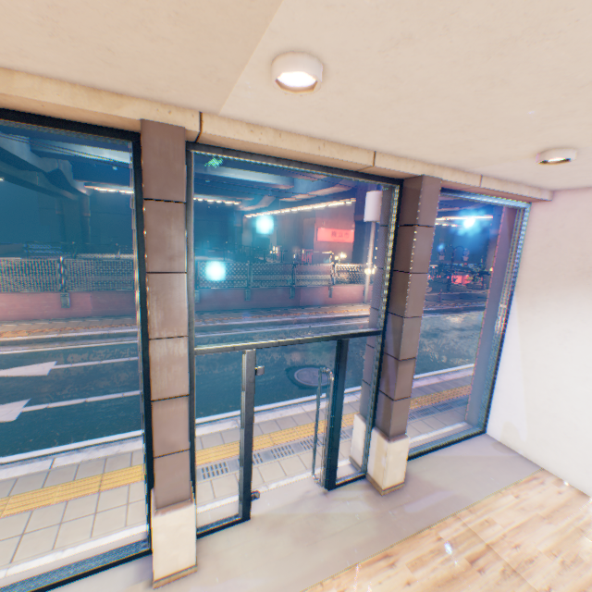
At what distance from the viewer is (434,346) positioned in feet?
36.3

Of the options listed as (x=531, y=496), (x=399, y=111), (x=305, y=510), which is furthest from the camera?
(x=531, y=496)

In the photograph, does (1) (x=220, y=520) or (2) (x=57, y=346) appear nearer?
(1) (x=220, y=520)

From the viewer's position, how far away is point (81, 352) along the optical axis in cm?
875

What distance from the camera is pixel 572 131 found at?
2326 mm

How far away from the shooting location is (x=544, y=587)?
3119mm

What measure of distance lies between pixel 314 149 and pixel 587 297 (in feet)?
14.8

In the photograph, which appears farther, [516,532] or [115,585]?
[516,532]

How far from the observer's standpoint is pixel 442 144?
2.79m

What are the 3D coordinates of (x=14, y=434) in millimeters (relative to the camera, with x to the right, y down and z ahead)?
(-4973, 2442, 5227)

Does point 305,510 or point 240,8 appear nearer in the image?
point 240,8

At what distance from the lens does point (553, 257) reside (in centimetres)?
463

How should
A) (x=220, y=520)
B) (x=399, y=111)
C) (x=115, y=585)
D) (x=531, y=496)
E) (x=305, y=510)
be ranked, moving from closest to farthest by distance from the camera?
(x=399, y=111) → (x=115, y=585) → (x=220, y=520) → (x=305, y=510) → (x=531, y=496)

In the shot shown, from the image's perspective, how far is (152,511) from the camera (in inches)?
112

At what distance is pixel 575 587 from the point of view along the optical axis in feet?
10.3

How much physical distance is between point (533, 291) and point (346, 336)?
3518 millimetres

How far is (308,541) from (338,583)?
501 millimetres

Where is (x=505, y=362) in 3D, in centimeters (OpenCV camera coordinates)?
(377, 119, 532)

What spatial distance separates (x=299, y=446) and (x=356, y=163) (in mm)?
4424

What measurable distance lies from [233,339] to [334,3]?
10038 mm

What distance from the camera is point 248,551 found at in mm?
3303

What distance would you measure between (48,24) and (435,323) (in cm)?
1548

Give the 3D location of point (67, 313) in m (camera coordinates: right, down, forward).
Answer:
(-8.56, 0.64, 11.12)
